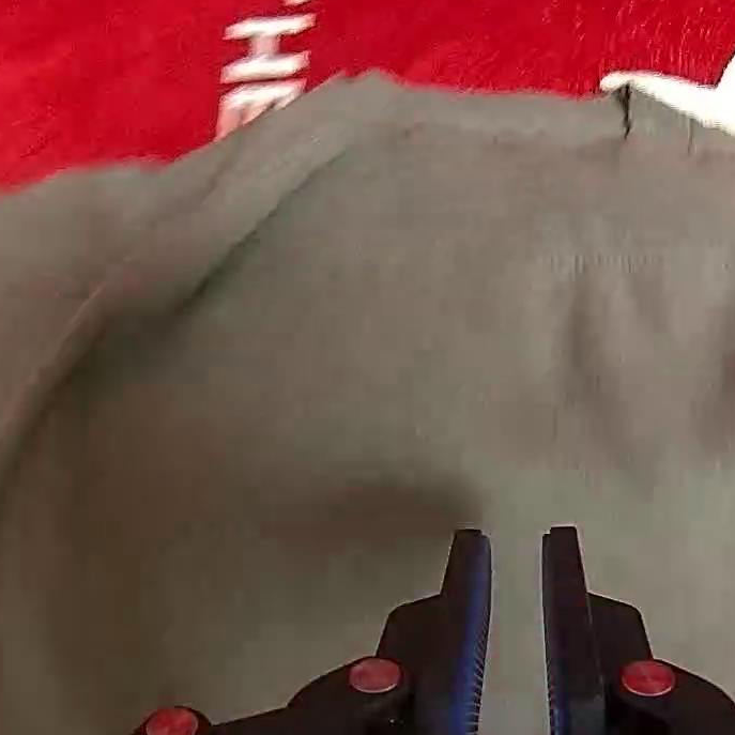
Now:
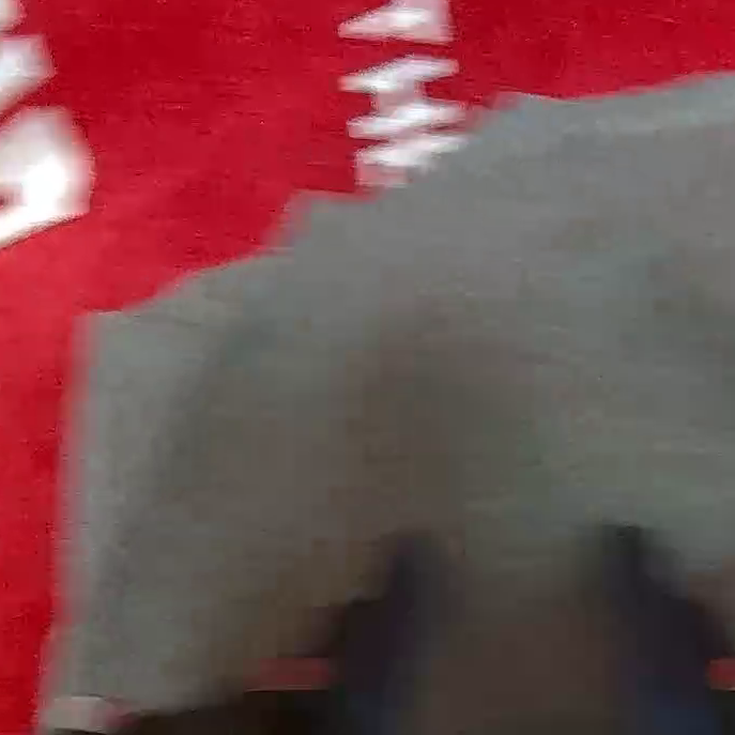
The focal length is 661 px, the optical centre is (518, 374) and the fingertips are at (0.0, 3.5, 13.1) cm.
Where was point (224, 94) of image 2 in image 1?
[118, 6]
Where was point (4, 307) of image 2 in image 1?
out of view
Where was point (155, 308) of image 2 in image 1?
[28, 200]
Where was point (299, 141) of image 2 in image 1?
[171, 64]
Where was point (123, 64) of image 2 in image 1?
out of view
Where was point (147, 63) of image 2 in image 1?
out of view
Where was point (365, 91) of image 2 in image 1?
[247, 35]
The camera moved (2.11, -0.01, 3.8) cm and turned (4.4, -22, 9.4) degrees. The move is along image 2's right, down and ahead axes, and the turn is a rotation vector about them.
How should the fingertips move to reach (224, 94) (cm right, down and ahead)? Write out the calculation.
Same point in image 1: (118, 6)
Lens distortion: too large to triangulate
Depth ≈ 24.4 cm
Right of the camera ≈ -12.6 cm
Down from the camera ≈ -12.0 cm
From the fingertips = (right, down, depth) − fingertips = (-12.6, -12.0, 24.4) − (0.0, 3.5, 13.1) = (-12.6, -15.5, 11.3) cm
Between the fingers? no
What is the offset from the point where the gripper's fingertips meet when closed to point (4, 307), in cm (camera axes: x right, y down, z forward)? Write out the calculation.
Same point in image 1: out of view, so can't triangulate
Depth ≈ 22.5 cm
Right of the camera ≈ -22.7 cm
Down from the camera ≈ -3.0 cm
From the fingertips = (right, down, depth) − fingertips = (-22.7, -3.0, 22.5) − (0.0, 3.5, 13.1) = (-22.7, -6.5, 9.4) cm
Between the fingers? no
